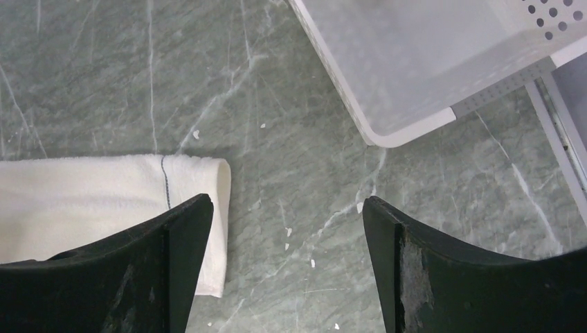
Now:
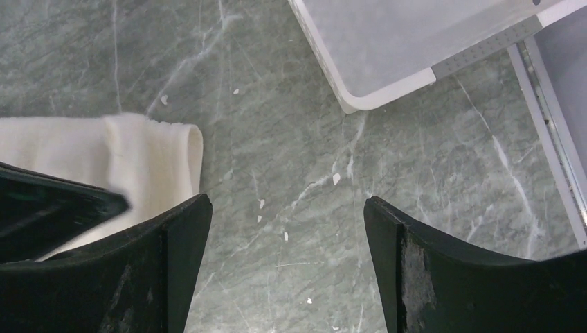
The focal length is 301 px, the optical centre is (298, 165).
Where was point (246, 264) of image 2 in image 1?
[275, 290]
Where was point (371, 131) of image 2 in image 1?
[392, 161]
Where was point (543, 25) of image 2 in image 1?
[557, 65]
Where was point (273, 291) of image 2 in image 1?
[301, 316]
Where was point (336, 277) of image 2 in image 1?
[362, 303]
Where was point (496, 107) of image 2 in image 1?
[514, 135]
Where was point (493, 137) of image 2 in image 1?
[513, 165]
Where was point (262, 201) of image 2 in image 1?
[289, 229]
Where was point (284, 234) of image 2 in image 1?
[311, 261]
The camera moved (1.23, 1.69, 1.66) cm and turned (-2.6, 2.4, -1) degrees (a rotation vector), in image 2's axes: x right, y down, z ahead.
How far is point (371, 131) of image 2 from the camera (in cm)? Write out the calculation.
In image 1: (392, 161)
Lens distortion: small
With the camera's turn undone = (392, 161) rotated by (2.6, -2.4, 1) degrees = (379, 149)
Disparity in y = 149 - 131 = 18 px
Pixels from centre = 149 - 165 = -16 px
Depth = (focal length × move down - pixels from centre × move ahead) / disparity = (301 × 1.69 - (-16) × 1.66) / 18 = (508.69 - (-26.56)) / 18 = 535.25 / 18 = 29.7 cm
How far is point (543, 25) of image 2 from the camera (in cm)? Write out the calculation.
In image 1: (557, 65)
Lens distortion: small
With the camera's turn undone = (557, 65) rotated by (2.6, -2.4, 1) degrees = (541, 58)
Disparity in y = 58 - 25 = 33 px
Pixels from centre = 58 - 165 = -107 px
Depth = (focal length × move down - pixels from centre × move ahead) / disparity = (301 × 1.69 - (-107) × 1.66) / 33 = (508.69 - (-177.62)) / 33 = 686.31 / 33 = 20.8 cm
